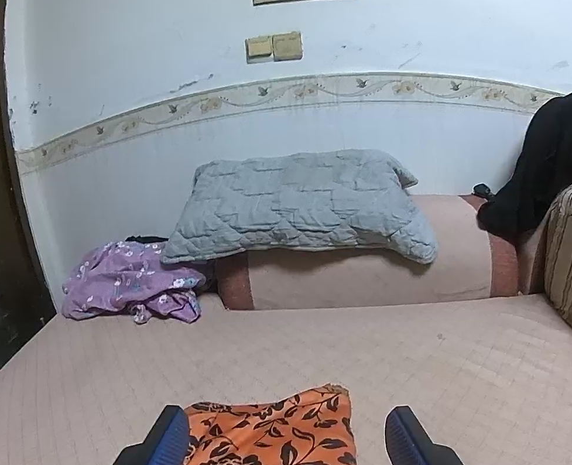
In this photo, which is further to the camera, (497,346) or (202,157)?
(202,157)

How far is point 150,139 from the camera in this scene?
1136 millimetres

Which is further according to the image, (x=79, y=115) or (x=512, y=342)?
(x=79, y=115)

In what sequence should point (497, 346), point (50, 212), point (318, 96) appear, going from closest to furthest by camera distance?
point (497, 346) → point (318, 96) → point (50, 212)

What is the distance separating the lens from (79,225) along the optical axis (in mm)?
1246

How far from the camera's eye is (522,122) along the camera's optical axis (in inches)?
38.56

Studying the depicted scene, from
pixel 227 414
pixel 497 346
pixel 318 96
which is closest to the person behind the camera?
pixel 227 414

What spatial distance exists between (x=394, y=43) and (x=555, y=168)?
1.945 feet

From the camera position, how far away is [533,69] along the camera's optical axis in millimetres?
926

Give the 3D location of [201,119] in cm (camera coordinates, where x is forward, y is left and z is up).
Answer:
(110.6, 26.7, 37.8)

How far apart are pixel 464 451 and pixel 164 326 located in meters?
0.69

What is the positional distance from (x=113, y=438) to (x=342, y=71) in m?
1.10

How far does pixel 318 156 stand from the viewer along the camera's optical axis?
3.315ft

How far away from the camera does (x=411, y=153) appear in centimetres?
106.1

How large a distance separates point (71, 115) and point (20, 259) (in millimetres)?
581

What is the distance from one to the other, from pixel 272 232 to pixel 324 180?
202mm

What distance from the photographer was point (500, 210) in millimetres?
831

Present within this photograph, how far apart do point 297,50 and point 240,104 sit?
25.0 centimetres

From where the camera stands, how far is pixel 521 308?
734 millimetres

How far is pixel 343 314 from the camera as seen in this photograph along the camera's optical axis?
0.81 meters

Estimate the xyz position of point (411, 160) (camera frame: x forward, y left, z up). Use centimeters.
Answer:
(106.5, -38.9, 23.8)

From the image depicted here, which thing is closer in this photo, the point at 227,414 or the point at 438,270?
the point at 227,414

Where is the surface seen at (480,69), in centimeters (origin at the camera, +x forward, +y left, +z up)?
(96.1, -61.4, 56.8)
